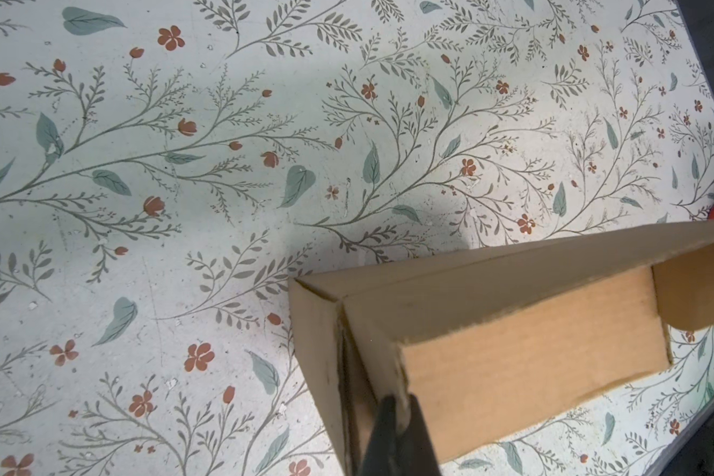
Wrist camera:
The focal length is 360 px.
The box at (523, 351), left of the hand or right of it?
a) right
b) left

a

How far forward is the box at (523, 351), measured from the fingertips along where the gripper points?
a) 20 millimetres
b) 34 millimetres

b

